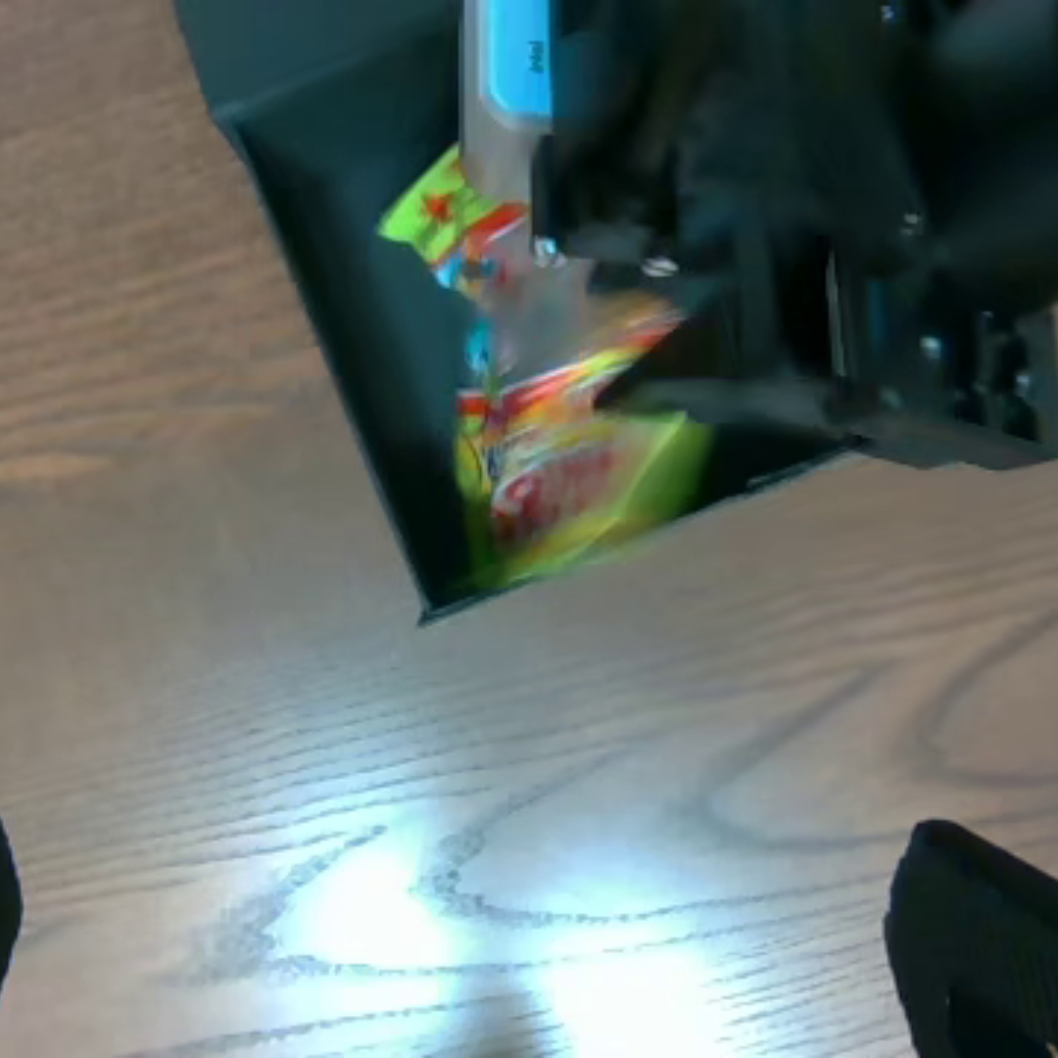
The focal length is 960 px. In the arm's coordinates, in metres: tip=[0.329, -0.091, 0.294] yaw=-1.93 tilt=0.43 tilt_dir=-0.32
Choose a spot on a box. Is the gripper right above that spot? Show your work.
Box: at (324, 72)
Spot straight below the gripper: (454, 591)
Offset right in the picture ≈ -0.043 m
Offset up in the picture ≈ 0.176 m
Picture right, in the arm's axes = (cos(yaw), sin(yaw)) = (cos(-1.93), sin(-1.93)) = (-0.352, -0.936)
Picture up, in the arm's axes = (-sin(yaw), cos(yaw)) = (0.936, -0.352)
Move = offset right · picture right + offset up · picture up = -0.043 · (-0.352, -0.936) + 0.176 · (0.936, -0.352) = (0.180, -0.022) m
Goal = tip + move = (0.329, -0.091) + (0.180, -0.022) = (0.509, -0.113) m
Length of the move = √(0.180² + (-0.022)²) = 0.181 m
Lined up (within 0.02 m)? 0.181 ≥ 0.02, so no
